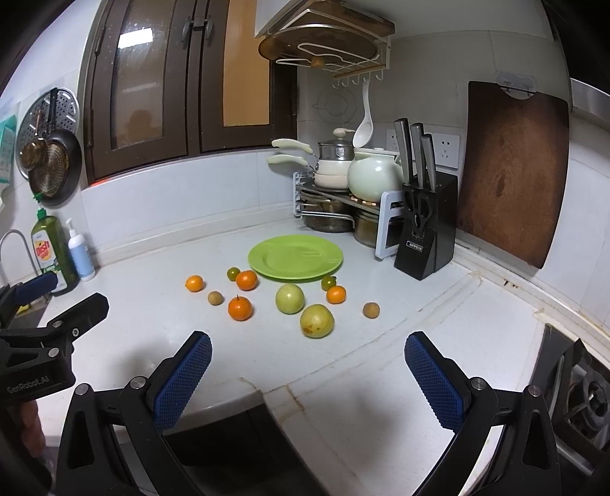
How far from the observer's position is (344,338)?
0.34 metres

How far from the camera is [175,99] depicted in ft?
1.68

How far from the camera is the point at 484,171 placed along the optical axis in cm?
39.7

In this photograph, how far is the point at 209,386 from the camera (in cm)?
25.2

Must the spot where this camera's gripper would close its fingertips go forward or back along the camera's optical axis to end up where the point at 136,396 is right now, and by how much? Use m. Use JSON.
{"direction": "back", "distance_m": 0.074}

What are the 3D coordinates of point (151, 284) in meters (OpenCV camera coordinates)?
(-0.361, 0.051, 0.450)

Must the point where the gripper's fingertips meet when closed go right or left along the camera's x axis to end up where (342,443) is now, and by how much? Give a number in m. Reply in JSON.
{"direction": "right", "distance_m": 0.035}

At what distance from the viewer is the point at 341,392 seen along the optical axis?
25.5 cm

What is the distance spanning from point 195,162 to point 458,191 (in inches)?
28.57

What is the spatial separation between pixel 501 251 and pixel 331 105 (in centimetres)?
67.5

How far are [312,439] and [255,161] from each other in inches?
28.69

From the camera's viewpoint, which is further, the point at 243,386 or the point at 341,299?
the point at 341,299

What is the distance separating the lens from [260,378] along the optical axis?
0.890 feet

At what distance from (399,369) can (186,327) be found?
33.7 centimetres

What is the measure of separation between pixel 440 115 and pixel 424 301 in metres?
0.48

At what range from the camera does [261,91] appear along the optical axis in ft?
2.15

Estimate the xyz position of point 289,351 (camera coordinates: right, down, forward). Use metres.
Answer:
(-0.028, 0.126, 0.315)

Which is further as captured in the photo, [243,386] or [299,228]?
[299,228]

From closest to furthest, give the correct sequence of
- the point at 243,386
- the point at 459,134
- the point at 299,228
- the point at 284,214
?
the point at 243,386
the point at 459,134
the point at 299,228
the point at 284,214

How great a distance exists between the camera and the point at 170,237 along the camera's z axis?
2.049ft

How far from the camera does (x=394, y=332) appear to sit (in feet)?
1.13

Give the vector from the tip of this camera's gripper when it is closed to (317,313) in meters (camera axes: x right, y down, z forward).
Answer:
(0.011, 0.036, 0.196)

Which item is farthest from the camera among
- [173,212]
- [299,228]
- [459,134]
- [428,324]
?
[299,228]

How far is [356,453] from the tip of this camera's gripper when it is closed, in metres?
0.18

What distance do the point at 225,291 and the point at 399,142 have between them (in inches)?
17.40

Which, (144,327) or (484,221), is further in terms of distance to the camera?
(484,221)

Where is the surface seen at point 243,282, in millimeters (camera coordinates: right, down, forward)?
(-125, 38, 431)
